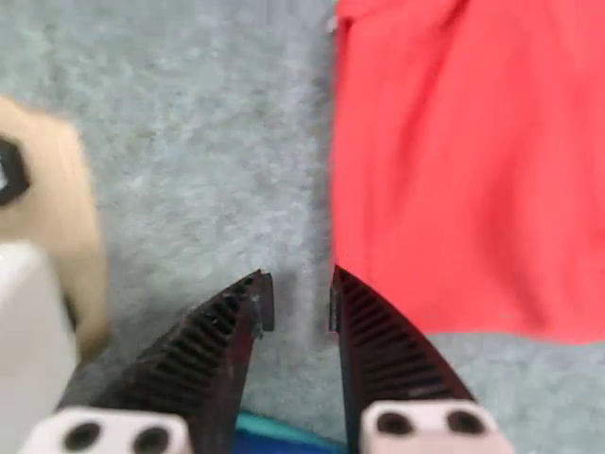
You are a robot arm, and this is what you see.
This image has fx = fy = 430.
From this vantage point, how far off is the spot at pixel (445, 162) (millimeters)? The depth is 136 millimeters.
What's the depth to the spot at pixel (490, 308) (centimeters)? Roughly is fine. 16 centimeters.
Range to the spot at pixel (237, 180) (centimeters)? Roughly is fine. About 13 centimeters.
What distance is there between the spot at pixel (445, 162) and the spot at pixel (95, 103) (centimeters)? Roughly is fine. 10 centimeters
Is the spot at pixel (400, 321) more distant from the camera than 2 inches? yes
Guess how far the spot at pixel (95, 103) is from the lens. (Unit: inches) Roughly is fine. Its depth is about 5 inches.
